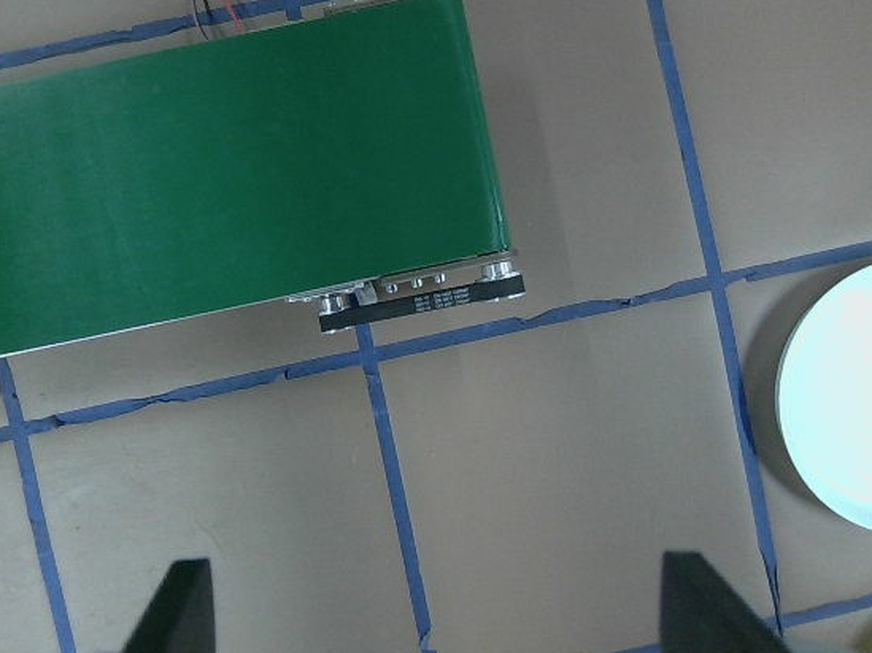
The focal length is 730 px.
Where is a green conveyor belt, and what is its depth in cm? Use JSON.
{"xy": [297, 156], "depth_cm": 41.8}
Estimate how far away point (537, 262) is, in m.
0.49
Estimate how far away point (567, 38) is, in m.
0.49
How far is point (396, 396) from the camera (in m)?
0.50
